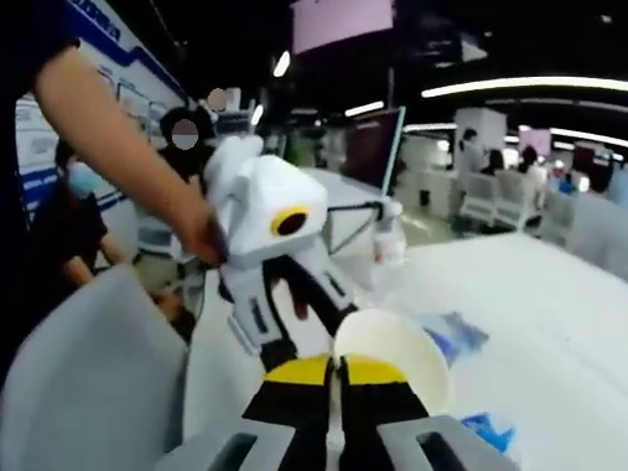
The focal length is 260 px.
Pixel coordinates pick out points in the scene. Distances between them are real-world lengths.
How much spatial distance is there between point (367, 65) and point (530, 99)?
529.3 cm

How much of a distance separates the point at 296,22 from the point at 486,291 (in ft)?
3.37

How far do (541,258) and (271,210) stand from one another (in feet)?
2.91

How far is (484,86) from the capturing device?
3.18 m

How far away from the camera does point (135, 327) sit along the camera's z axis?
0.817 feet

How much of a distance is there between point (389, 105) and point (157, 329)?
78.0cm

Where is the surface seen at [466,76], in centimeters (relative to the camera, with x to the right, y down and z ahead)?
(258.2, -280.2, 336.8)

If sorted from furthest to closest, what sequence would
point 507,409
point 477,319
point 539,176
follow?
point 539,176, point 477,319, point 507,409

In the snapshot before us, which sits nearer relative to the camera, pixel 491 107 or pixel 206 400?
pixel 206 400

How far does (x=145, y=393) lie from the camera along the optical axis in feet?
0.69

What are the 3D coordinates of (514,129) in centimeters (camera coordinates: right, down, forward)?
(397.7, -217.5, 380.9)

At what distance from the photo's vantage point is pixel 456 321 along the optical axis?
0.36 m

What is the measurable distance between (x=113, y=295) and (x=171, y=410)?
154mm

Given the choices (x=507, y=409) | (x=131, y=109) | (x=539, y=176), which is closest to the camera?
(x=507, y=409)

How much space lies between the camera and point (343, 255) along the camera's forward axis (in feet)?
2.22

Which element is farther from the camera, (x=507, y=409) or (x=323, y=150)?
(x=323, y=150)

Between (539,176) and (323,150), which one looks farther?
(323,150)

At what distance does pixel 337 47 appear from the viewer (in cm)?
64.4

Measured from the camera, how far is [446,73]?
3.68 m

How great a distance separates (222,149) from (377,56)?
26.45 inches

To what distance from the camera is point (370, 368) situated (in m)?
0.10

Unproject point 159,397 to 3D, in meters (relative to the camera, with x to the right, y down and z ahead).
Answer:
(-0.189, 0.190, 0.229)

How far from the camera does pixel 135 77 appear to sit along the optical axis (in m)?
2.06
